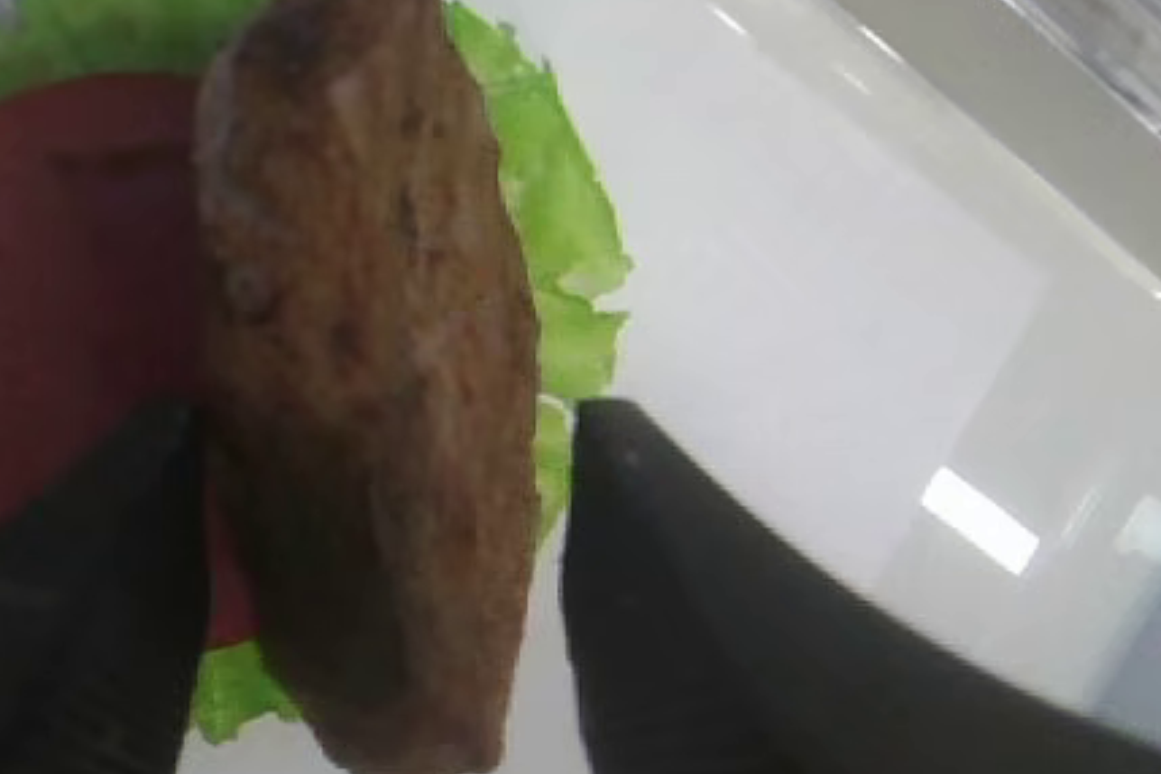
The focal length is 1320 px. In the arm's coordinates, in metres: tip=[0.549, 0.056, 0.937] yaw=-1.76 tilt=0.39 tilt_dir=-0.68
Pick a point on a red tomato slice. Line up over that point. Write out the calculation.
Red tomato slice: pixel (6, 309)
Going straight down, the gripper lands at: (392, 498)
Gap right in the image ≈ -0.040 m
Gap up in the image ≈ 0.012 m
Image right, in the arm's axes = (cos(yaw), sin(yaw)) = (cos(-1.76), sin(-1.76)) = (-0.188, -0.982)
Image up, in the arm's axes = (-sin(yaw), cos(yaw)) = (0.982, -0.188)
Move = gap right * image right + gap up * image up = -0.040 * (-0.188, -0.982) + 0.012 * (0.982, -0.188) = (0.019, 0.037) m
Goal = tip + move = (0.549, 0.056) + (0.019, 0.037) = (0.568, 0.093) m
Length of the move = sqrt(0.019^2 + 0.037^2) = 0.042 m
Already lined up (within 0.02 m)? 0.042 >= 0.02, so no
